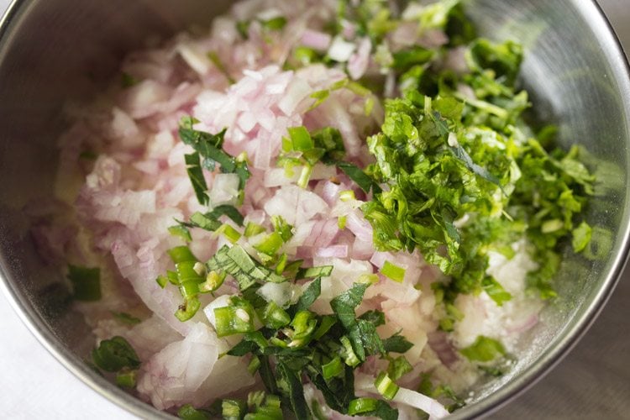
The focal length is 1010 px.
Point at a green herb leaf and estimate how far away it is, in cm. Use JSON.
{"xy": [196, 177], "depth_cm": 28.7}
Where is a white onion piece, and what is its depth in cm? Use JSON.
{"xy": [295, 205], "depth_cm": 27.8}
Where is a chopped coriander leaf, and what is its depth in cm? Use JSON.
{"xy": [212, 151], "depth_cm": 28.5}
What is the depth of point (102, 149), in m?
0.311
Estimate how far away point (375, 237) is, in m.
0.269
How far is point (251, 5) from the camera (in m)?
0.332
